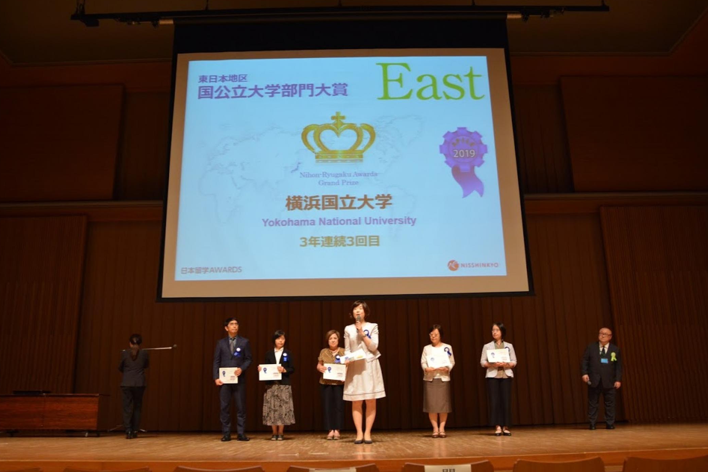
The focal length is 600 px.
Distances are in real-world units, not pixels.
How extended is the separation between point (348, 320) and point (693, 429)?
4.52 meters

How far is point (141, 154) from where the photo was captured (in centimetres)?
946

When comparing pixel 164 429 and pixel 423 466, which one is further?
pixel 164 429

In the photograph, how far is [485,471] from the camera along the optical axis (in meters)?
2.83

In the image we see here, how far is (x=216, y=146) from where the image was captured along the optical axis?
6741mm

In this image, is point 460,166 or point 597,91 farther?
point 597,91

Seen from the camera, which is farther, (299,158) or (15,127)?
(15,127)

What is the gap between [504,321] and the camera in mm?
8999

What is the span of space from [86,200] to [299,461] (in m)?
6.62

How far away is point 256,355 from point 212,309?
96 cm

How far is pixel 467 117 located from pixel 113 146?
18.3 ft

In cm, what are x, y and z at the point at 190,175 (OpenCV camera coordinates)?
(-182, -67, 666)

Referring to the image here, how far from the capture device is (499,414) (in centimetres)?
651

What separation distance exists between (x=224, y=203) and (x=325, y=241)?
1.20 metres

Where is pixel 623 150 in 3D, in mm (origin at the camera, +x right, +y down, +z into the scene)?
(4171, -1322, 9323)

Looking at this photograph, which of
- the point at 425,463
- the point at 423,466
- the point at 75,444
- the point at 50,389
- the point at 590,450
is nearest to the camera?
the point at 423,466

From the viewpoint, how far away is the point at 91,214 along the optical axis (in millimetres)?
9078

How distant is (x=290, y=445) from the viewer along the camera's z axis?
5.93m

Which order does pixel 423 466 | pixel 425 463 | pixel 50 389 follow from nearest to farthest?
pixel 423 466 < pixel 425 463 < pixel 50 389

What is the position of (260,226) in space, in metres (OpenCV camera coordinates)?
(-1.01, -0.10, 6.45)

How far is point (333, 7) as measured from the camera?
7360 millimetres

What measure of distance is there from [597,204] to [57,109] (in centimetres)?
853

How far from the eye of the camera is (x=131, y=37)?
9328 millimetres
